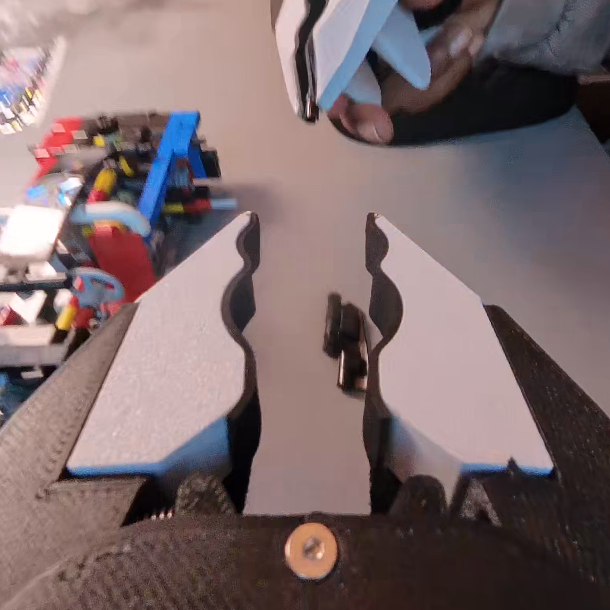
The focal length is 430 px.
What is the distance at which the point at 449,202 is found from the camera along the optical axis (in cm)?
25.6

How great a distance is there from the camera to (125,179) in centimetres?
24.3

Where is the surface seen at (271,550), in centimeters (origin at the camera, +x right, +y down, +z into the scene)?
(-0.4, 2.8, 5.4)

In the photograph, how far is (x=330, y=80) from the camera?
5.36 inches

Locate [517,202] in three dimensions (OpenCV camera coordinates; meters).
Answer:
(0.130, -0.064, 0.252)

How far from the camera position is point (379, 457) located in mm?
80

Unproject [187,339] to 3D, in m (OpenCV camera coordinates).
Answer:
(-0.023, 0.006, 0.087)

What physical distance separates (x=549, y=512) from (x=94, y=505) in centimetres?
6.2

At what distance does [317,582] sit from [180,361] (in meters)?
0.044

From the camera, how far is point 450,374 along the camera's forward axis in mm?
79

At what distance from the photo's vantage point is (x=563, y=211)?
0.245 metres

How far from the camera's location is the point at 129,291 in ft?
0.703

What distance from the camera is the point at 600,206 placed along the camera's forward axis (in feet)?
0.801

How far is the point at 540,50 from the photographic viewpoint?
0.825 ft
